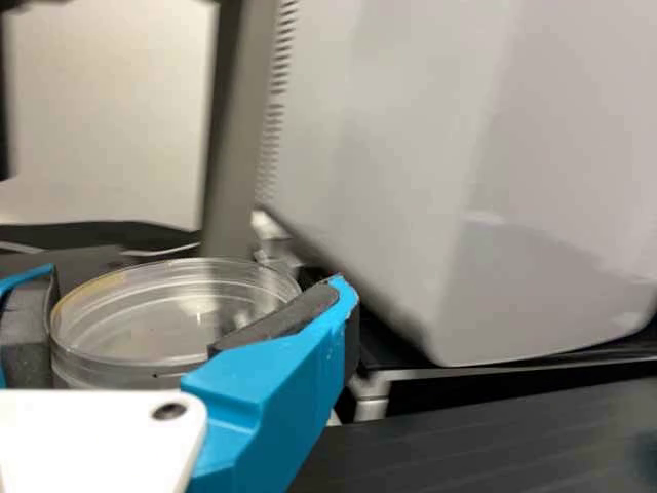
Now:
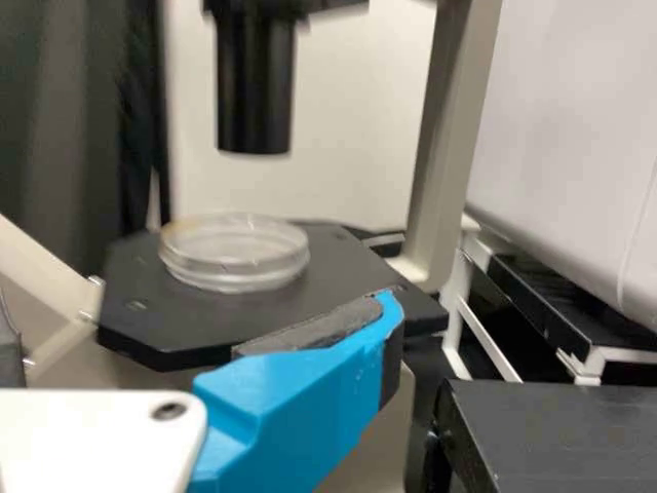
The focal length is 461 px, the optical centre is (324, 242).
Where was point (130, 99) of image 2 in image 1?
out of view
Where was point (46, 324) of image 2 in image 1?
out of view
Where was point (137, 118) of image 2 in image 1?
out of view
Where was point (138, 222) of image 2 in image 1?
out of view
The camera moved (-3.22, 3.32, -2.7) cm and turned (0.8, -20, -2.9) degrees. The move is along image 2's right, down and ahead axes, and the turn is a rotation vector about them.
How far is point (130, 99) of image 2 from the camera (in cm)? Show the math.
In image 1: out of view, so can't triangulate
Depth by eye ≈ 92.5 cm
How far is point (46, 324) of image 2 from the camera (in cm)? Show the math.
In image 1: out of view, so can't triangulate
Depth by eye ≈ 26.2 cm
